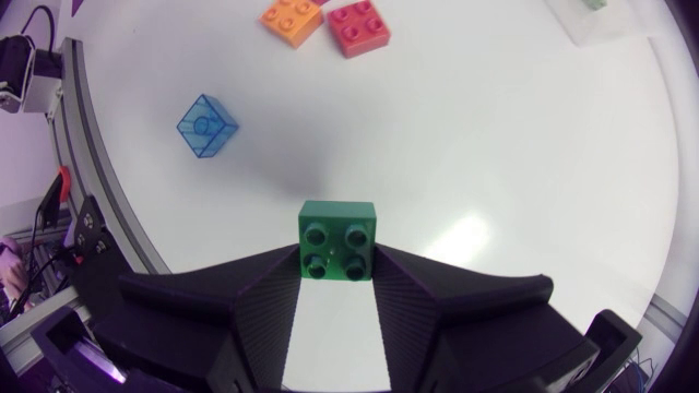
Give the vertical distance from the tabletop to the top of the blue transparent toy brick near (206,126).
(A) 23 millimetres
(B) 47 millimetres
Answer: A
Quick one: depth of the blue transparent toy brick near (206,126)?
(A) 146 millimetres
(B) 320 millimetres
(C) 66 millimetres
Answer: A
